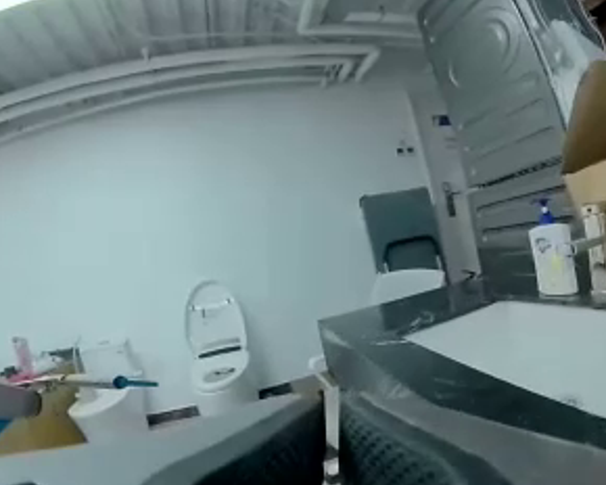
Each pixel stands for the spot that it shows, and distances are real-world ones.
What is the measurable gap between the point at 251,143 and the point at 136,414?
230.5 cm

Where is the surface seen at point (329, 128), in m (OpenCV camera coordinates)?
(0.228, -1.031, 2.748)

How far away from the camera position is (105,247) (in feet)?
7.575

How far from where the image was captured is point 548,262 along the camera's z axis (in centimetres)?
54.8

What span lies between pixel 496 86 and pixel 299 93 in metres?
2.110

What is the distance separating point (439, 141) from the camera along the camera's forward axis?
9.750ft

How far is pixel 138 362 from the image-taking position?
7.400 feet

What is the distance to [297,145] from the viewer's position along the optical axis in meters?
2.673

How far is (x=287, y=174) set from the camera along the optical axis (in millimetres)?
2625

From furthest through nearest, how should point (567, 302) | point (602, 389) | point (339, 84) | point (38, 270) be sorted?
1. point (339, 84)
2. point (38, 270)
3. point (567, 302)
4. point (602, 389)

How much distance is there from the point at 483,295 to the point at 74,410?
2433 mm

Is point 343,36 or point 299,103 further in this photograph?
point 299,103

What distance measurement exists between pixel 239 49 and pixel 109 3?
3.289 ft

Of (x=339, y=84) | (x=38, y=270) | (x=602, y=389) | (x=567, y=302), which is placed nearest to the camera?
(x=602, y=389)

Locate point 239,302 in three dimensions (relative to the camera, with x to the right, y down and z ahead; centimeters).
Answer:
(-49.9, 46.5, 244.0)

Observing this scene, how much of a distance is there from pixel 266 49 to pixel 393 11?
1.045 meters

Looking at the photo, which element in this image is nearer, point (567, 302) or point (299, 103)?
point (567, 302)

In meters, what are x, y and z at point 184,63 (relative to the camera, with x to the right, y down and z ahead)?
(-0.912, -1.341, 2.147)

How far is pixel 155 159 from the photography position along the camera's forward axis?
2452 mm

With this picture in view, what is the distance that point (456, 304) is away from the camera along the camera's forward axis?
720 millimetres

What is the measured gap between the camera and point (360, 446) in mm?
88

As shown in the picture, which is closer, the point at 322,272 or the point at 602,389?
the point at 602,389

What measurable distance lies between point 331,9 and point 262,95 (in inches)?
36.98
